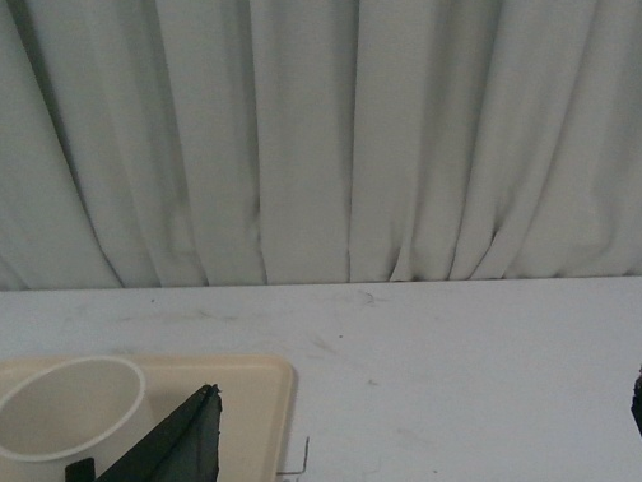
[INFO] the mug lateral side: left
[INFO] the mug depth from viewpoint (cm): 39.0
